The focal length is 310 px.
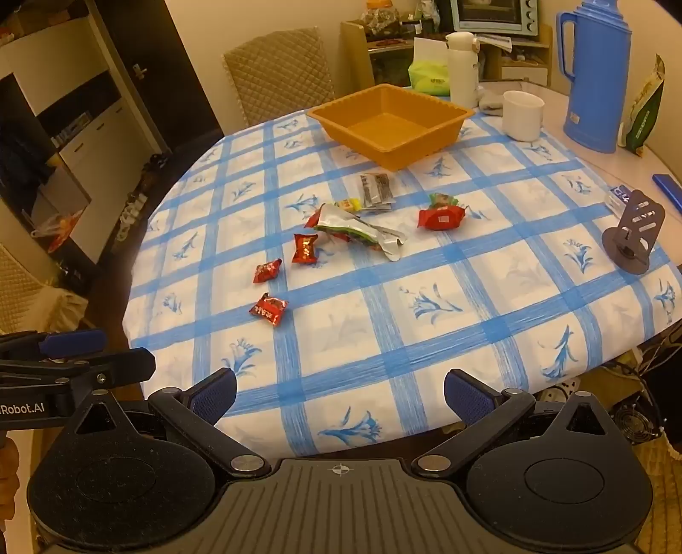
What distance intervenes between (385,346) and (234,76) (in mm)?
1353

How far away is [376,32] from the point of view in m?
1.026

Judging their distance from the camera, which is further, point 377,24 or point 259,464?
point 377,24

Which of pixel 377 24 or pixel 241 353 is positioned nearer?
pixel 241 353

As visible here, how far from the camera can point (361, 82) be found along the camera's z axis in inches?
48.46

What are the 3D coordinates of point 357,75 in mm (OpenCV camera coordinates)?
(80, -1030, 1244)

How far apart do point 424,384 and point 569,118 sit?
64.8 centimetres

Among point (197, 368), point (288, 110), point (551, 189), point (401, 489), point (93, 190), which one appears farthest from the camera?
point (93, 190)

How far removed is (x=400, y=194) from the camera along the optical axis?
18.48 inches

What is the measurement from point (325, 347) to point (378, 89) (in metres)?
0.606

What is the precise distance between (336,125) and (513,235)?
0.359 m

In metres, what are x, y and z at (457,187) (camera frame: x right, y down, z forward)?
(0.182, -0.167, 0.455)

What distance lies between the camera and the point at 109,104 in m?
2.048

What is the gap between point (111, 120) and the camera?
1.998m

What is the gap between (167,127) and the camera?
2.733 meters

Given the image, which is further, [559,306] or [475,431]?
[559,306]

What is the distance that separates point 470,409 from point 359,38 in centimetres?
135.0

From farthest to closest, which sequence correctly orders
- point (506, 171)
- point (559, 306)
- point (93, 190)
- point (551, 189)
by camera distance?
point (93, 190), point (506, 171), point (551, 189), point (559, 306)

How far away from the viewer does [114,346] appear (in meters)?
1.455

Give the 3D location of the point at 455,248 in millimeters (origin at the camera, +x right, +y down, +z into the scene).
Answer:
(147, -59, 387)

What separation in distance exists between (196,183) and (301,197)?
314mm

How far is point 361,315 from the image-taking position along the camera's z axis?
0.361 metres

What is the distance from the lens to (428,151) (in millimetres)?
502
